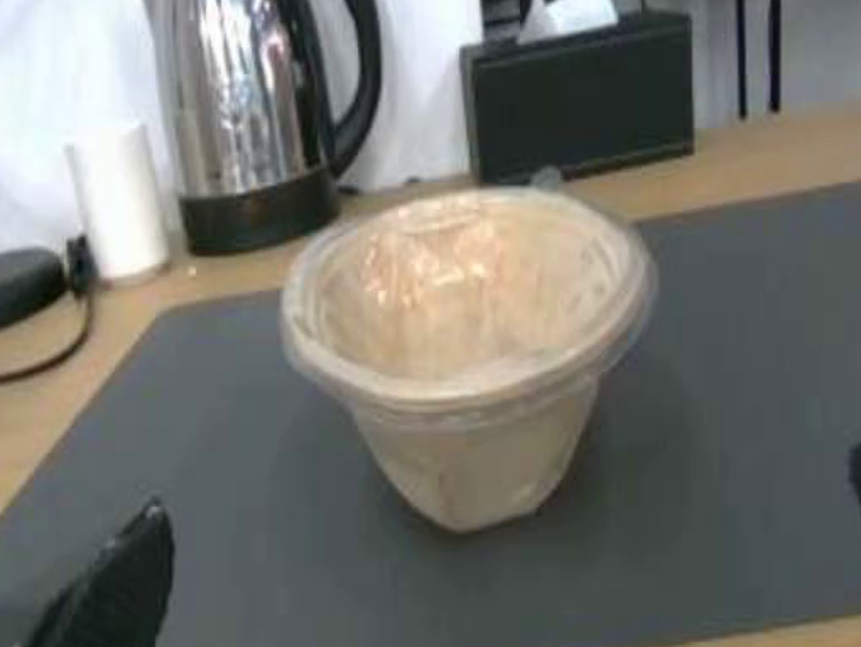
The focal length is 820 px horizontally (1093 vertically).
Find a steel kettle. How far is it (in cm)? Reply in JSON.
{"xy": [262, 147], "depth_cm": 71.3}
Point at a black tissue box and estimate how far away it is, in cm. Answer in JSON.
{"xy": [588, 102], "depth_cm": 72.5}
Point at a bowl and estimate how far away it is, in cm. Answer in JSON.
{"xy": [465, 321], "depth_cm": 40.5}
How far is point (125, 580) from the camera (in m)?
0.099
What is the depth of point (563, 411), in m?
0.272
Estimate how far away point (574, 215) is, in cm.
38.5
